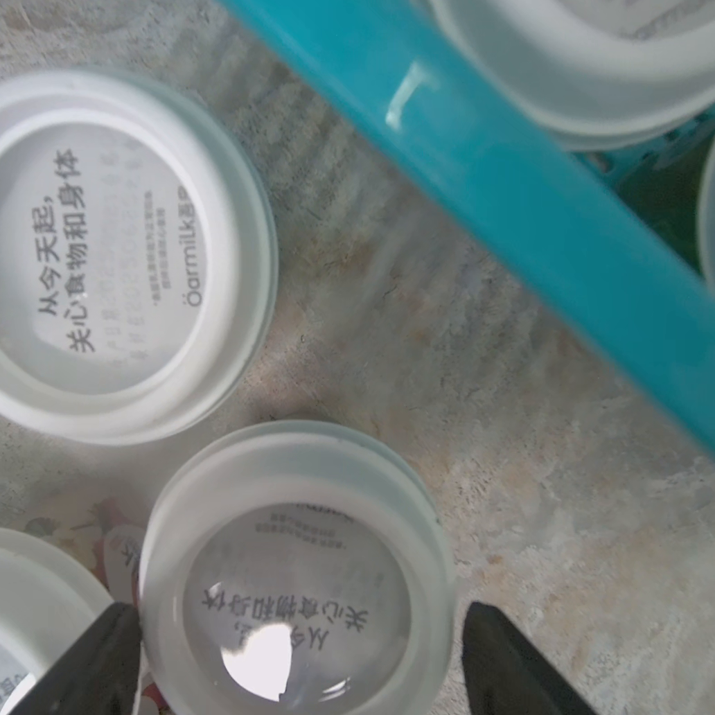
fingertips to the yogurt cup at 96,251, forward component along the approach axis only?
31 millimetres.
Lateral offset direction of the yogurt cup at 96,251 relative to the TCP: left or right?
Left.
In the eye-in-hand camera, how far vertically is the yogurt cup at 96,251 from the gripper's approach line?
Up by 63 millimetres.
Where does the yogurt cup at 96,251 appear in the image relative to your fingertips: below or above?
Above.
